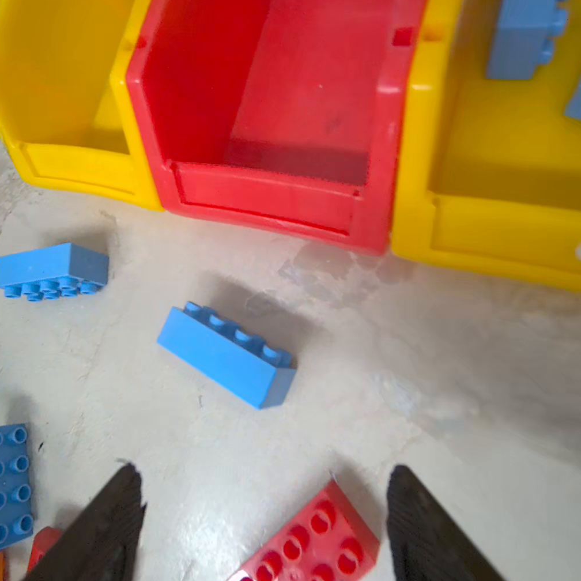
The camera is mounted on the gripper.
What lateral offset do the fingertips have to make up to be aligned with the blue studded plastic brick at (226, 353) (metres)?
Roughly 0.019 m to the left.
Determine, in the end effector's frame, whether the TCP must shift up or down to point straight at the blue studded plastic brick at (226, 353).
For pointing at the blue studded plastic brick at (226, 353), the required vertical shift in the gripper frame is down.
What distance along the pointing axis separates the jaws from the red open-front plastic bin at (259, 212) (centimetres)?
The red open-front plastic bin at (259, 212) is 12.2 cm ahead.
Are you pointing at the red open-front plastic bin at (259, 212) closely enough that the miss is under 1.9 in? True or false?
True
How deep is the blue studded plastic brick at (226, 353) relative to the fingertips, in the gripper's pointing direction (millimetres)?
Around 87 mm to go.
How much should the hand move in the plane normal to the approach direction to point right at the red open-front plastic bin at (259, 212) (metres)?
The alignment correction needed for the red open-front plastic bin at (259, 212) in the gripper frame is 0.004 m to the left and 0.028 m up.
